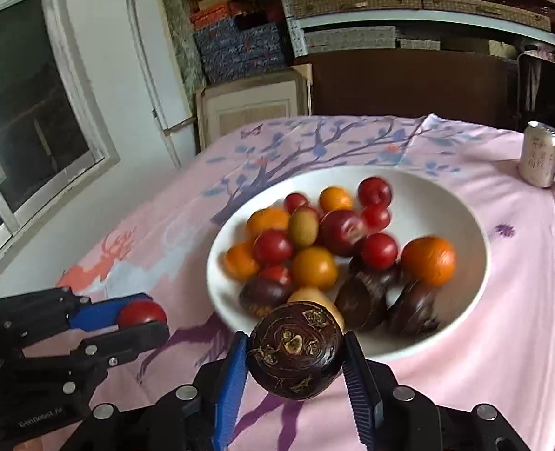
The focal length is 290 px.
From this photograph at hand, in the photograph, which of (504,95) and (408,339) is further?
(504,95)

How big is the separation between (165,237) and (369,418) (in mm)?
364

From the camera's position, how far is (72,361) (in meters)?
0.102

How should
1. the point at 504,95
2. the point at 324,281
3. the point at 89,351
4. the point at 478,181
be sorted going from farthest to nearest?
the point at 504,95, the point at 478,181, the point at 324,281, the point at 89,351

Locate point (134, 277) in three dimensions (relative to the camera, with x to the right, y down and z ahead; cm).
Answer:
(-18.3, 6.0, 32.7)

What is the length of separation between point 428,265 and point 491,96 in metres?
1.069

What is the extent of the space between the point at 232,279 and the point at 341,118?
50.5 cm

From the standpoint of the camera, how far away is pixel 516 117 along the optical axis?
2.408 feet

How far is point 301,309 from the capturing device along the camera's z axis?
0.116 m

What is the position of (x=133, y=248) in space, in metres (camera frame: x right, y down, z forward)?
(-0.210, 0.027, 0.378)

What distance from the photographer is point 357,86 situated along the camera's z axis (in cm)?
108.6

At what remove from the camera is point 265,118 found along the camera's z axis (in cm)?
130.0

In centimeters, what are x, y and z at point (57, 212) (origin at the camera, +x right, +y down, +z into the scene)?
(-93.1, -9.4, 95.6)

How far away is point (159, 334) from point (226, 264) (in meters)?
0.120

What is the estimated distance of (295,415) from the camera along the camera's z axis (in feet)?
0.531

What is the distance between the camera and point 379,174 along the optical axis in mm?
328

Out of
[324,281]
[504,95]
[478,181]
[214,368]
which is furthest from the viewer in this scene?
[504,95]

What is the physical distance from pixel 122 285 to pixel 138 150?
1188mm

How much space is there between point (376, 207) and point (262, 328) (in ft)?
0.658

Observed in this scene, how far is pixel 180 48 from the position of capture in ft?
4.327

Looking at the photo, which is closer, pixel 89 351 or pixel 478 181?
pixel 89 351

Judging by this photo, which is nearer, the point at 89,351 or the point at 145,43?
the point at 89,351

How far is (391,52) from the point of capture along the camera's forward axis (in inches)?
37.03
